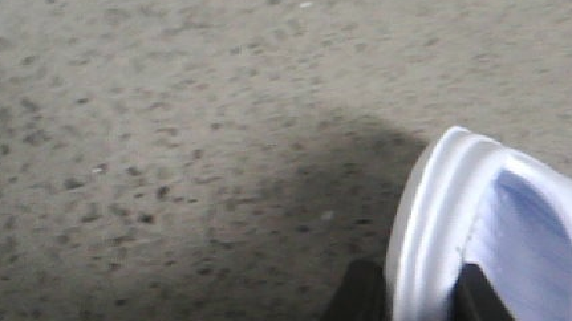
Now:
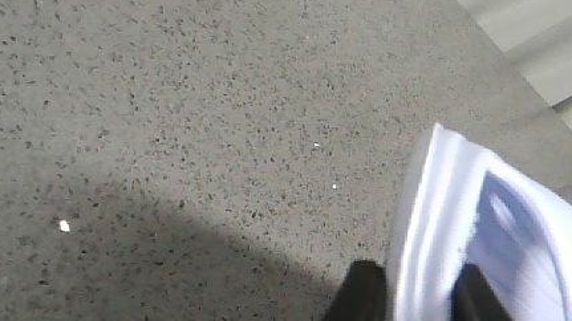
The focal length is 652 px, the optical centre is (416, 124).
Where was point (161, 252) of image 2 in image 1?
hidden
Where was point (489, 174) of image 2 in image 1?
moved
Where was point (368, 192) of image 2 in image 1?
out of view
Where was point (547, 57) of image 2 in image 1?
out of view
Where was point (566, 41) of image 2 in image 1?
out of view
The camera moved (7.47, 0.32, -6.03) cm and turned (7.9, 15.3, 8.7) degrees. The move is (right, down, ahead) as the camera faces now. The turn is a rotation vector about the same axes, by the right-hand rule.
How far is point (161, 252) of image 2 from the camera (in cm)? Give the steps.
Same point in image 1: hidden, so can't triangulate
Depth: about 27.6 cm
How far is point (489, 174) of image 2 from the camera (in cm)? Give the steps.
Same point in image 1: it moved, so can't triangulate
Depth: about 13.5 cm
